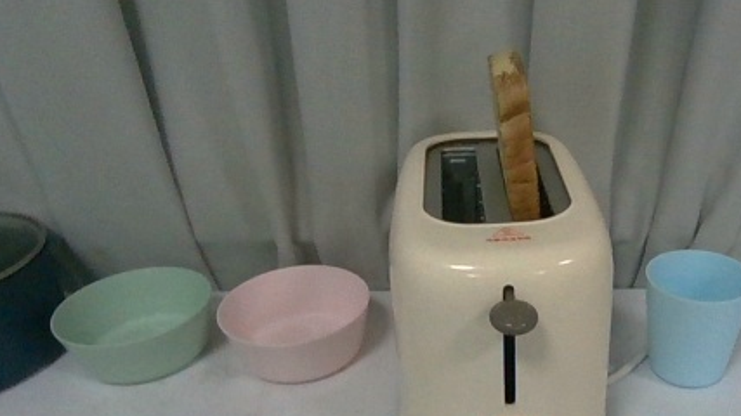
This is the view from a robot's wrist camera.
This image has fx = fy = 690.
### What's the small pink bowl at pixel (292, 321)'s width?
108mm.

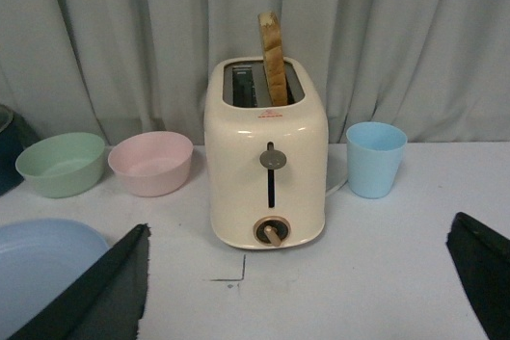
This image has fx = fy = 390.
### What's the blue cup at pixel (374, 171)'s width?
62mm.

